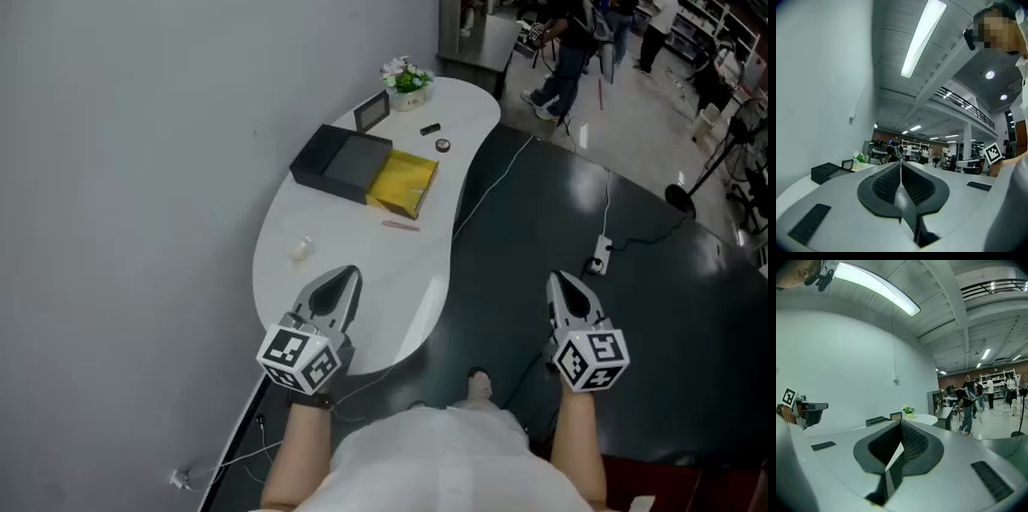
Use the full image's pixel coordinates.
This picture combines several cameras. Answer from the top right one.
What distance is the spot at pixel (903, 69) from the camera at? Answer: 103 cm
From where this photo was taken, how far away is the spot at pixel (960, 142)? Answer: 368 cm
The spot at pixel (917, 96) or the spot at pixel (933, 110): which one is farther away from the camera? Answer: The spot at pixel (933, 110)
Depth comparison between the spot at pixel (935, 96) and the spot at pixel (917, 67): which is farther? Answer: The spot at pixel (935, 96)
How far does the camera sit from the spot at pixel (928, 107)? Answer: 227 cm
